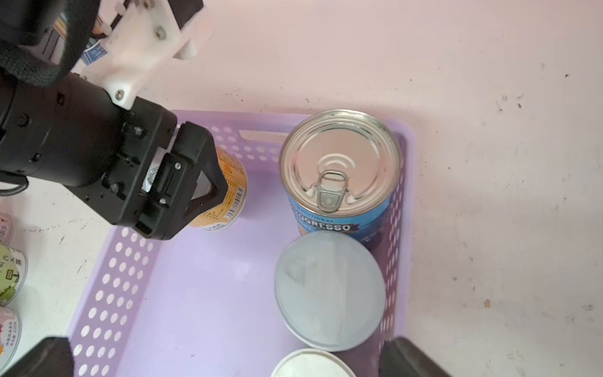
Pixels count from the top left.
Which one's further back, the taller blue-labelled can at pixel (340, 167) or the point at (176, 291)?
=> the point at (176, 291)
Length of the straight line joining the taller blue-labelled can at pixel (340, 167) and the point at (132, 86)?
=> 156mm
Who's closer to the camera, the point at (180, 323) or the point at (19, 133)?
=> the point at (19, 133)
Does the point at (442, 215) appear deeper in the image than the point at (148, 200)? Answer yes or no.
=> yes
i need the depth for the point at (132, 86)
=> 173mm
Work out how far the point at (98, 145) is from the camera's viewpoint.
=> 160mm
I'd like to know the distance between the point at (176, 291) and the point at (442, 215).
=> 279mm
